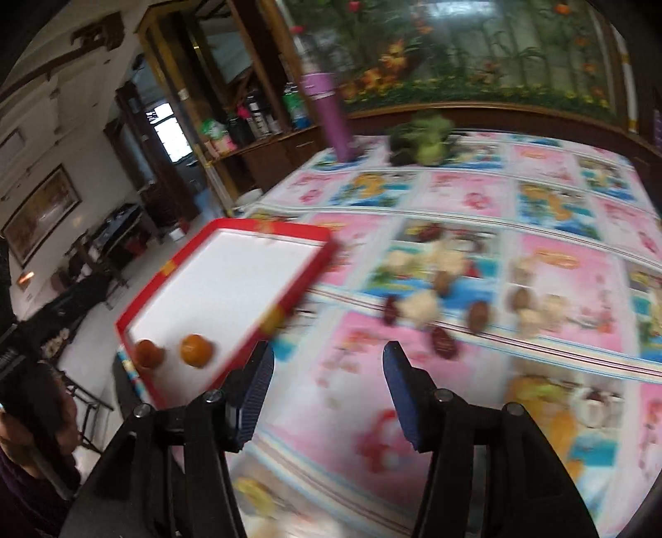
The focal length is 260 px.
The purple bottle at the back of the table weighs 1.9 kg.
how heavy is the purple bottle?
1.9 kg
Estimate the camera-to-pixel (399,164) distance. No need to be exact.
16 inches
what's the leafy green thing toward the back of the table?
It looks like a green leafy vegetable, possibly broccoli or something similar.
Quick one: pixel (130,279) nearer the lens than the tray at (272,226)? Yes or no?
No
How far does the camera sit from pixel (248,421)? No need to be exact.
3 inches
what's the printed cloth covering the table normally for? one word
Protection
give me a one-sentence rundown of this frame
A gripper's two dark fingers reach over a table with a colorful patterned cloth, where small brown and pale items are scattered near a red-framed white tray.
